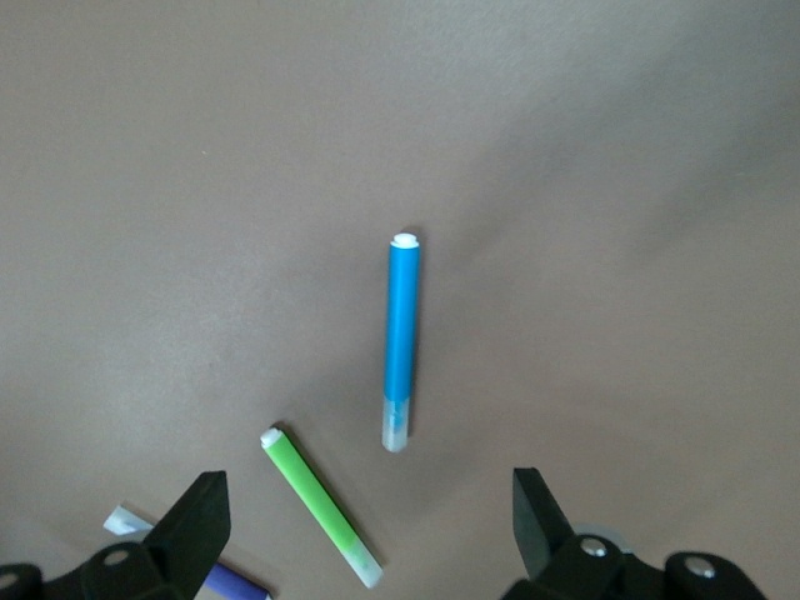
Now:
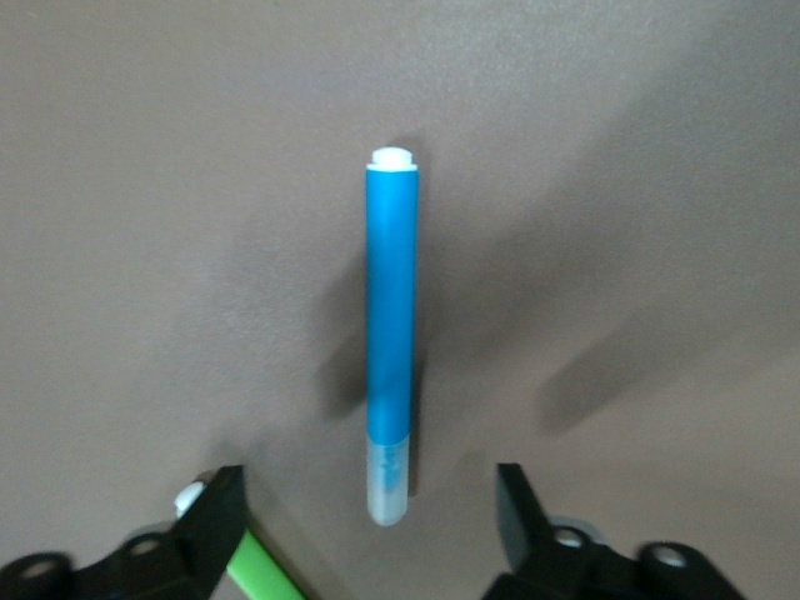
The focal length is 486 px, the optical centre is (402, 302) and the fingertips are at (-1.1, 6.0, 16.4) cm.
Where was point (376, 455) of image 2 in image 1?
[389, 407]
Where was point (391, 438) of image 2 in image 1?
[399, 397]
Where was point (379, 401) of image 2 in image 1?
[392, 377]
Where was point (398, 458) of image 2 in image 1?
[402, 410]
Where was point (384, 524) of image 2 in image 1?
[392, 451]
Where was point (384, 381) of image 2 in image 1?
[396, 364]
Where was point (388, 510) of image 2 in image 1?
[395, 443]
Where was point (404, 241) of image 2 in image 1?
[410, 287]
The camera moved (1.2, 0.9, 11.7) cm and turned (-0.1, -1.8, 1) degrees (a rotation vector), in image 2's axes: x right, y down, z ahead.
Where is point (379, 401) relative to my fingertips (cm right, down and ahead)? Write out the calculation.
Same point in image 1: (392, 377)
Lens distortion: small
Corrected for the turn = (392, 377) rotated by (0.1, 1.8, -1) degrees = (409, 376)
Parallax in x = 409 - 379 = 30 px
Pixels from centre = 409 - 402 = 7 px
Depth = (focal length * move right - pixels from centre * move ahead) / parallax = (486 * 1.2 - 7 * 11.7) / 30 = (583.2 - 81.9) / 30 = 501.3 / 30 = 16.7 cm
Right of the camera = (x - centre x) * depth / focal length = (379 - 402) * 16.7 / 486 = -0.8 cm
Down from the camera = (y - centre y) * depth / focal length = (401 - 302) * 16.7 / 486 = 3.4 cm
Offset = (right, down, depth) - fingertips = (-0.8, 3.4, 16.7) - (-1.1, 6.0, 16.4) = (0.3, -2.6, 0.3) cm
Would the fingertips close on that exact spot? no
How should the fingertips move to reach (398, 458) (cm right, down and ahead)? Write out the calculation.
Same point in image 1: (402, 410)
Lens distortion: small
Corrected for the turn = (402, 410) rotated by (0.1, 1.8, -1) degrees = (419, 409)
Parallax in y = 409 - 458 = -49 px
Pixels from centre = 409 - 302 = 107 px
Depth = (focal length * move down - pixels from centre * move ahead) / parallax = (486 * 0.9 - 107 * 11.7) / (-49) = (437.4 - 1251.9) / (-49) = -814.5 / (-49) = 16.6 cm
Right of the camera = (x - centre x) * depth / focal length = (398 - 402) * 16.6 / 486 = -0.1 cm
Down from the camera = (y - centre y) * depth / focal length = (458 - 302) * 16.6 / 486 = 5.3 cm
Offset = (right, down, depth) - fingertips = (-0.1, 5.3, 16.6) - (-1.1, 6.0, 16.4) = (1.0, -0.7, 0.2) cm
Would the fingertips close on that exact spot? yes
